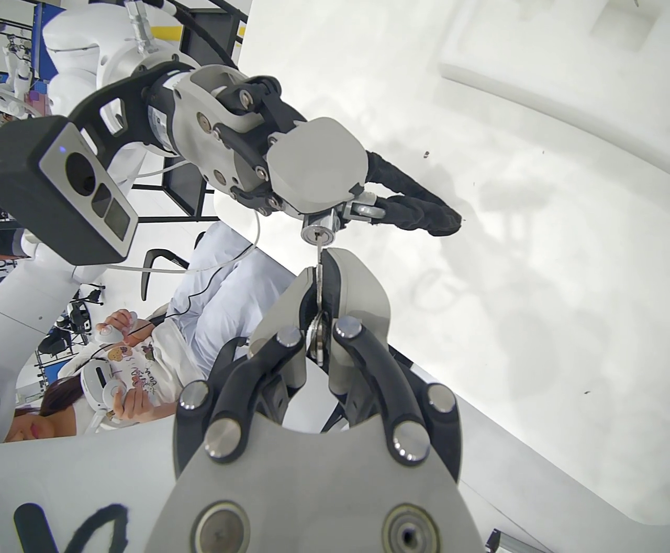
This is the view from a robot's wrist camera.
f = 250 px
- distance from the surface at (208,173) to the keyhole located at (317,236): 11 centimeters
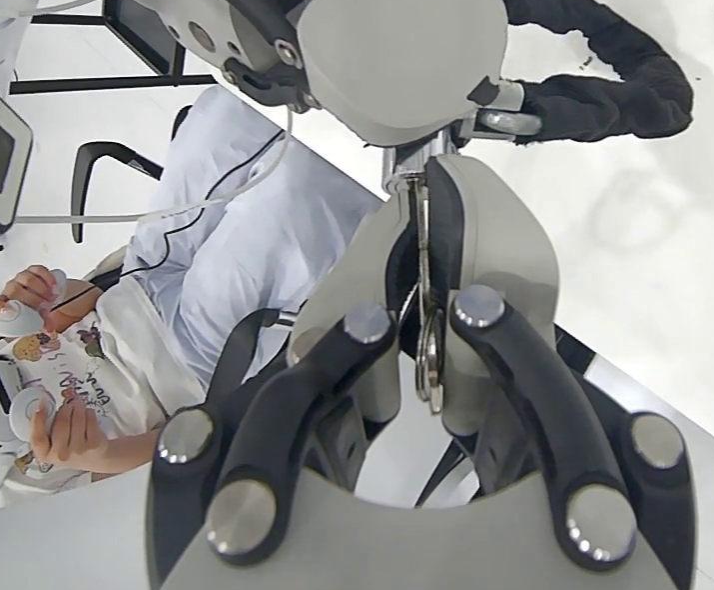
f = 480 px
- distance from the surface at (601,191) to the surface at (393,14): 31 centimeters
